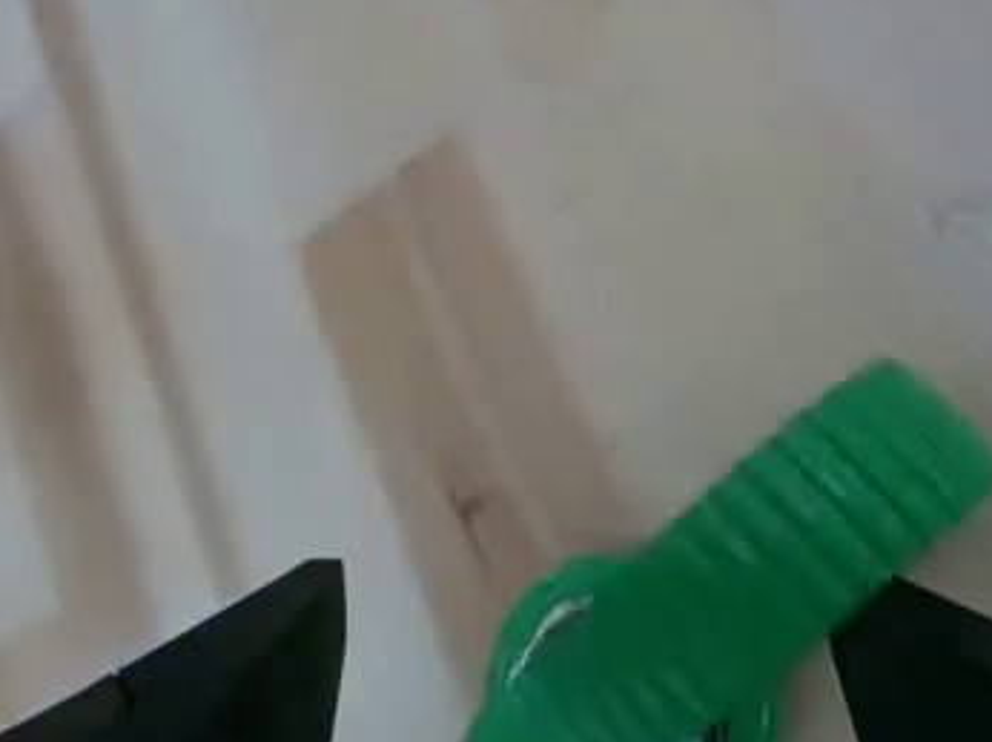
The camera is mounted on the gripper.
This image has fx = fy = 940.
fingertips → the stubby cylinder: 19 mm
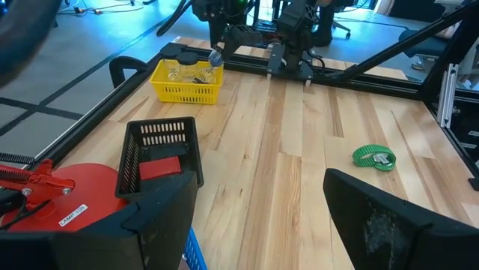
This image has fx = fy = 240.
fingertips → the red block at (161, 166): 312 mm
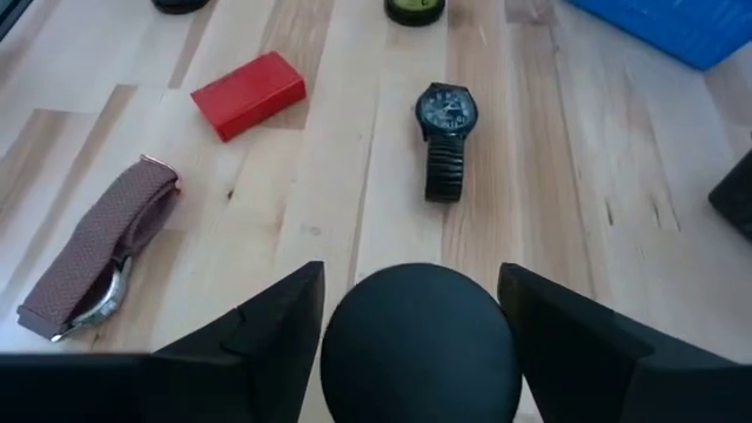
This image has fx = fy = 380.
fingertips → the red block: 176 mm
